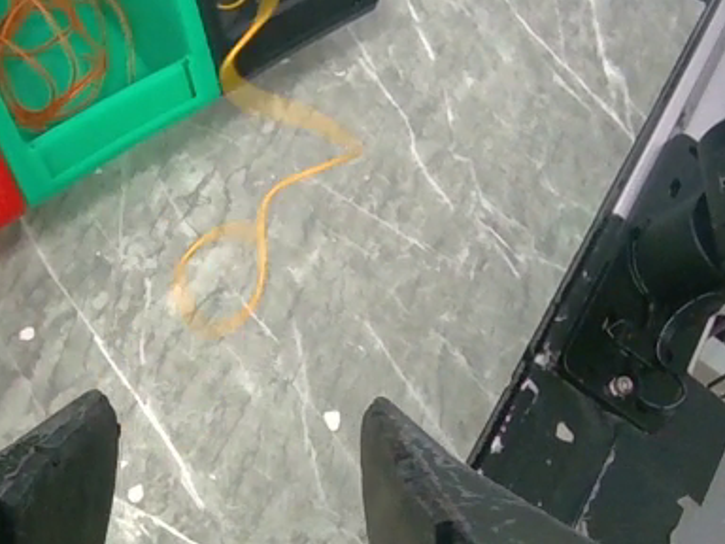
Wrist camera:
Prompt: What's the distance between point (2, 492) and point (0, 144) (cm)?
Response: around 30.4 centimeters

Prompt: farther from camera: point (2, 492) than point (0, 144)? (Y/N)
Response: N

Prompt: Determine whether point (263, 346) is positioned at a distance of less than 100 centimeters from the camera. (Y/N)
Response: Y

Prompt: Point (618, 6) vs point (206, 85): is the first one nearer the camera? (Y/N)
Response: N

